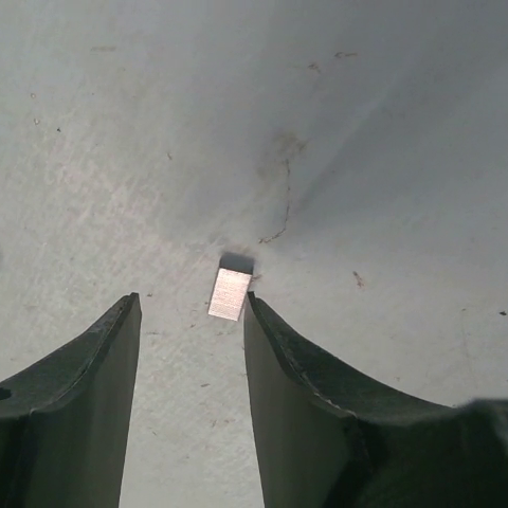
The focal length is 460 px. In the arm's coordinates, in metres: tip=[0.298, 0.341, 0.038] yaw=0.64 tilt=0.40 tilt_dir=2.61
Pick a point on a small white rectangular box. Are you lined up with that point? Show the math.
Small white rectangular box: at (233, 280)
Going straight down, the gripper lands at: (202, 264)
Offset right in the image ~ 0.012 m
Offset up in the image ~ -0.002 m
Image right, in the arm's axes = (cos(yaw), sin(yaw)) = (cos(0.64), sin(0.64)) = (0.802, 0.597)
Image up, in the arm's axes = (-sin(yaw), cos(yaw)) = (-0.597, 0.802)
Move = offset right * image right + offset up * image up = 0.012 * (0.802, 0.597) + (-0.002) * (-0.597, 0.802) = (0.011, 0.006) m
Target = tip + move = (0.298, 0.341) + (0.011, 0.006) = (0.309, 0.347) m
Length of the move = sqrt(0.011**2 + 0.006**2) = 0.013 m
Lined up (within 0.02 m)? 0.013 < 0.02, so yes
